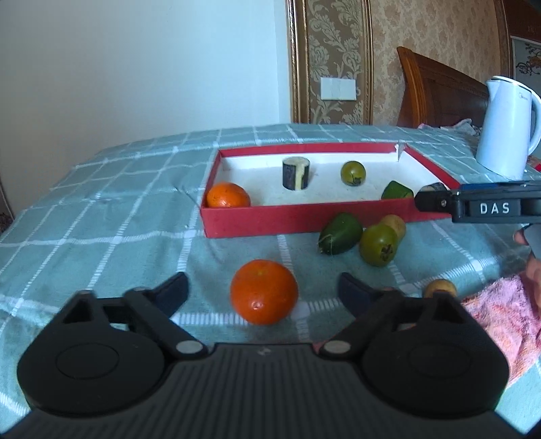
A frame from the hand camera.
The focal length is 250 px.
The breadth of the avocado at pixel 340,235 is about 29 millimetres.
Measured from the camera, the avocado at pixel 340,235 is 200 millimetres away.
